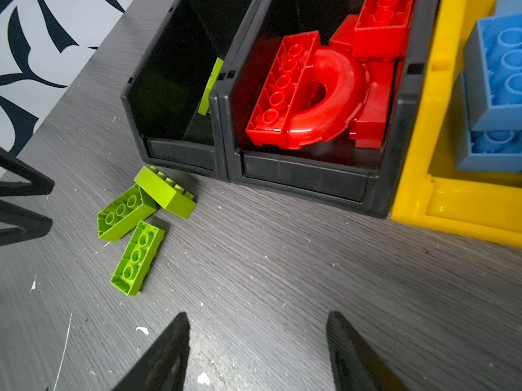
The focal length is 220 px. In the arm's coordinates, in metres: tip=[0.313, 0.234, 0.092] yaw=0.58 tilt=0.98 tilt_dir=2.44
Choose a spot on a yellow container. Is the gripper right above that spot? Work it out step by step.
Yellow container: pixel (481, 205)
Spot straight below the gripper: (300, 317)
Gap right in the image ≈ 0.106 m
Gap up in the image ≈ 0.048 m
Image right, in the arm's axes = (cos(yaw), sin(yaw)) = (cos(0.58), sin(0.58)) = (0.836, 0.548)
Image up, in the arm's axes = (-sin(yaw), cos(yaw)) = (-0.548, 0.836)
Move = gap right * image right + gap up * image up = 0.106 * (0.836, 0.548) + 0.048 * (-0.548, 0.836) = (0.062, 0.098) m
New position = tip + move = (0.313, 0.234) + (0.062, 0.098) = (0.375, 0.332) m
Distance to move = sqrt(0.062^2 + 0.098^2) = 0.116 m
Lined up (within 0.02 m)? 0.116 >= 0.02, so no
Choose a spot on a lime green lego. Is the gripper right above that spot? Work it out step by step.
Lime green lego: pixel (133, 207)
Spot straight below the gripper: (300, 317)
Gap right in the image ≈ -0.168 m
Gap up in the image ≈ 0.101 m
Image right, in the arm's axes = (cos(yaw), sin(yaw)) = (cos(0.58), sin(0.58)) = (0.836, 0.548)
Image up, in the arm's axes = (-sin(yaw), cos(yaw)) = (-0.548, 0.836)
Move = gap right * image right + gap up * image up = -0.168 * (0.836, 0.548) + 0.101 * (-0.548, 0.836) = (-0.196, -0.008) m
New position = tip + move = (0.313, 0.234) + (-0.196, -0.008) = (0.117, 0.226) m
Distance to move = sqrt((-0.196)^2 + (-0.008)^2) = 0.196 m
Lined up (within 0.02 m)? 0.196 >= 0.02, so no
